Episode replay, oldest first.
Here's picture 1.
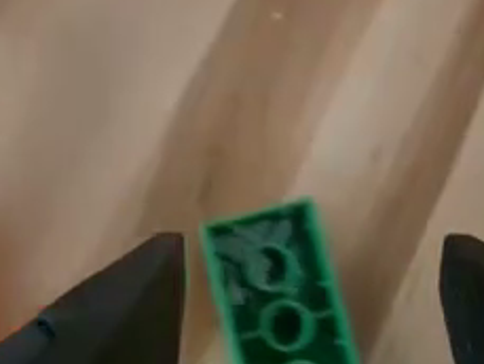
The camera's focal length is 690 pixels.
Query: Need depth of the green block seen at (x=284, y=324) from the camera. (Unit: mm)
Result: 191mm
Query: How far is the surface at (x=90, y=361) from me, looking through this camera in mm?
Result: 67mm
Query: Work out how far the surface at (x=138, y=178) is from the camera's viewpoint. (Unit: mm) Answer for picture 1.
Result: 211mm
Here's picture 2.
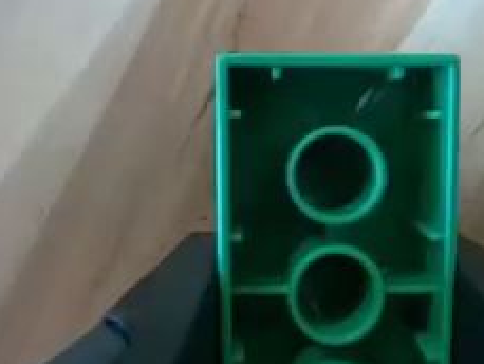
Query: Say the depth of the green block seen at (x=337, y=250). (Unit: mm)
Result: 90mm
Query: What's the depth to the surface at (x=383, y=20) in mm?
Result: 121mm
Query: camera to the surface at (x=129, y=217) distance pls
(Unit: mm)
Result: 124mm
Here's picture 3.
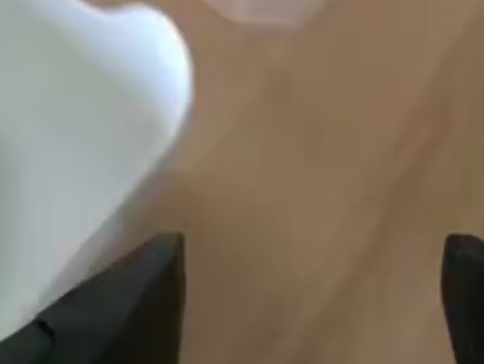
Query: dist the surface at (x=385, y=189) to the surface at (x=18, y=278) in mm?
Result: 122mm
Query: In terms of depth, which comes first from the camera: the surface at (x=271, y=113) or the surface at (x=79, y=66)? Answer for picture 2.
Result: the surface at (x=271, y=113)
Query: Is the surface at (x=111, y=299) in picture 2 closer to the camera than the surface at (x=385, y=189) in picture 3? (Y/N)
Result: Y
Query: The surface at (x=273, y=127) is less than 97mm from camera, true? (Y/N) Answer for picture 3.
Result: N
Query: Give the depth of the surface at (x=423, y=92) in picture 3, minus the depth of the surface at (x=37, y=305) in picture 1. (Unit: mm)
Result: 41mm
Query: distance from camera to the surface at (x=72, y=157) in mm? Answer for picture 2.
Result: 123mm
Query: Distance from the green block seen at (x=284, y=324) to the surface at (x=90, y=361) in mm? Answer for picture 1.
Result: 129mm
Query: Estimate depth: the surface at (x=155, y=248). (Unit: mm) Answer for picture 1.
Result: 100mm
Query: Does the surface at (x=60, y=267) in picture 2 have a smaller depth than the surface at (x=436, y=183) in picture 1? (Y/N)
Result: Y
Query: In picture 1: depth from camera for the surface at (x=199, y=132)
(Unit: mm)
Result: 215mm
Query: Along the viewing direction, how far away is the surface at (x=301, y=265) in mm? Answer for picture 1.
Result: 191mm
